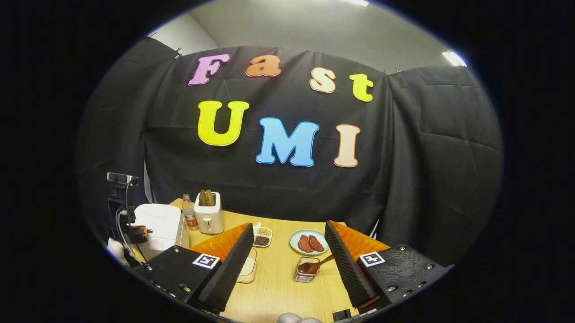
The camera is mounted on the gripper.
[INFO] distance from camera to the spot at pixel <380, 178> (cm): 87.8
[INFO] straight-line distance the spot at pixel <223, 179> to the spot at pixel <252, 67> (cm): 86.8
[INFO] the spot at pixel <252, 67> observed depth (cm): 74.9
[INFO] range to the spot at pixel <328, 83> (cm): 83.5
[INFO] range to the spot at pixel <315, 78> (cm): 81.9
